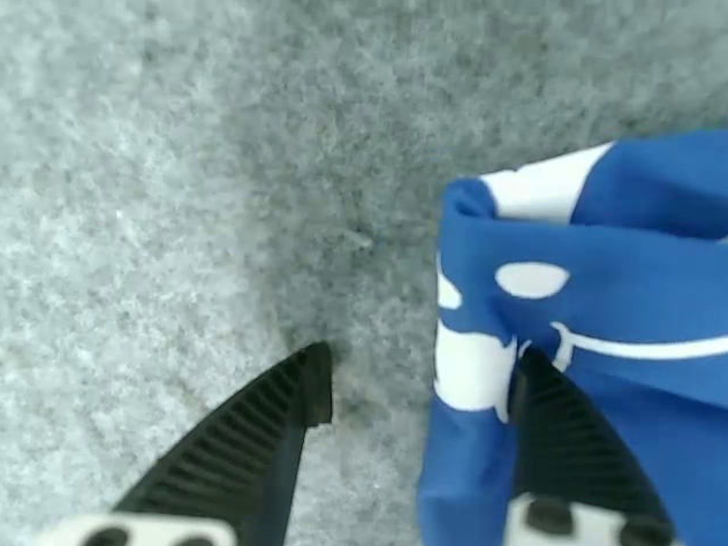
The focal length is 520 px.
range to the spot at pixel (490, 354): 0.11 meters.
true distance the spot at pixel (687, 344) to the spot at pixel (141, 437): 0.12 meters.
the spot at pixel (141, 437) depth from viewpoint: 0.13 meters.
